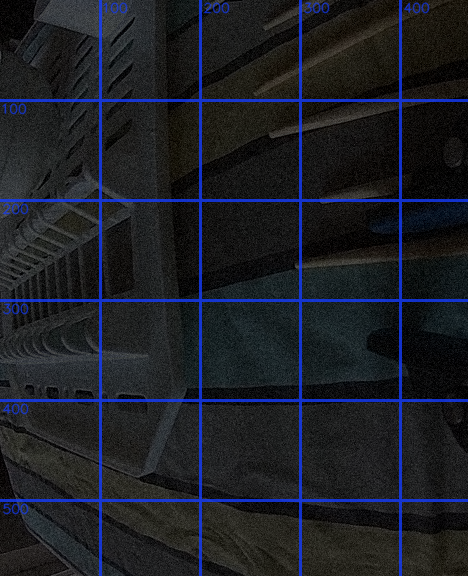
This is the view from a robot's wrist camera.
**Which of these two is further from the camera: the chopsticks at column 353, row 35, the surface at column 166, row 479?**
the surface at column 166, row 479

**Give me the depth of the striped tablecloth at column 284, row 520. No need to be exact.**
approx. 15 centimeters

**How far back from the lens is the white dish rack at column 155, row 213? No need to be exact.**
approx. 18 centimeters

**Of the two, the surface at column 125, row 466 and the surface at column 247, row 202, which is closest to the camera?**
the surface at column 247, row 202

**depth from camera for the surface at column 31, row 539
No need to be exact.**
approx. 83 centimeters

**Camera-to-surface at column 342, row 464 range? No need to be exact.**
approx. 13 centimeters

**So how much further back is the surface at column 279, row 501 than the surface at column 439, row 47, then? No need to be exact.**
approx. 4 centimeters

